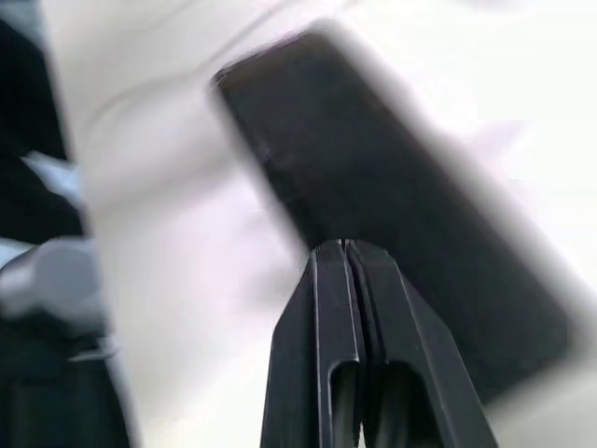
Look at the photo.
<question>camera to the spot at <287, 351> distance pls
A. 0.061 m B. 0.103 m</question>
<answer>A</answer>
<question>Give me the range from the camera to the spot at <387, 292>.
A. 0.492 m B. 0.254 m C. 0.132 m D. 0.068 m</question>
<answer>D</answer>
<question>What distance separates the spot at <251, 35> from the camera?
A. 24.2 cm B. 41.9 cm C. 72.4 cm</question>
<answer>A</answer>
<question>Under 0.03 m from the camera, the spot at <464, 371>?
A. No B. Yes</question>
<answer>A</answer>
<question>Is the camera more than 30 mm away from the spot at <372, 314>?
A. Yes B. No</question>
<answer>A</answer>
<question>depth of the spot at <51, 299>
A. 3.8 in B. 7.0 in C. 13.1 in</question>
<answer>C</answer>
